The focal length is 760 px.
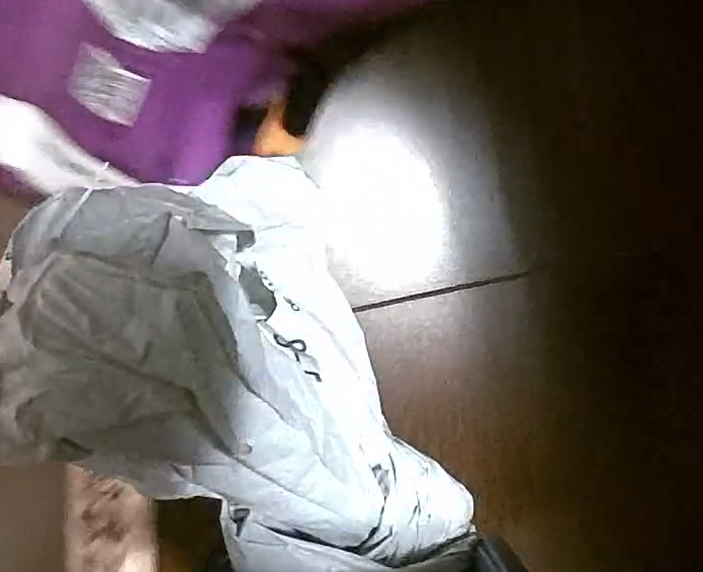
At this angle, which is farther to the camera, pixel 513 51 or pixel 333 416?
pixel 513 51

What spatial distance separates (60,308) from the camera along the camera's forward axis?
0.096 meters

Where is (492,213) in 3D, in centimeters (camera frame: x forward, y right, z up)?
(20.2, 3.8, 2.0)

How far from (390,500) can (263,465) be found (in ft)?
0.084

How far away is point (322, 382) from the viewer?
0.368 ft

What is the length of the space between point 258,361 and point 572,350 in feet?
0.415

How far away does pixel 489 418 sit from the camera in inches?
8.13

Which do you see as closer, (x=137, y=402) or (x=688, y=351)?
(x=137, y=402)

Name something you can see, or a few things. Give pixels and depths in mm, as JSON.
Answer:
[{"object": "floor", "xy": [622, 208], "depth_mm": 201}, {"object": "crumpled grey bag", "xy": [207, 370], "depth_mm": 99}]

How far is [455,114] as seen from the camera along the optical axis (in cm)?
19.9

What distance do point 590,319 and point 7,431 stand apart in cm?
15.8

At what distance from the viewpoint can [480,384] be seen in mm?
206

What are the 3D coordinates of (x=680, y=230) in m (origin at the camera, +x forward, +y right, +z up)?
(0.202, 0.094, 0.018)

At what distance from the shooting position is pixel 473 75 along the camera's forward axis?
7.81 inches

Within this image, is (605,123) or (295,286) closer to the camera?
(295,286)

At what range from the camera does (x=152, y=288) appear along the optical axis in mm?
99

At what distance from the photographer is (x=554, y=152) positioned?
0.200 m

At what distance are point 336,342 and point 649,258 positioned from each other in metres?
0.123
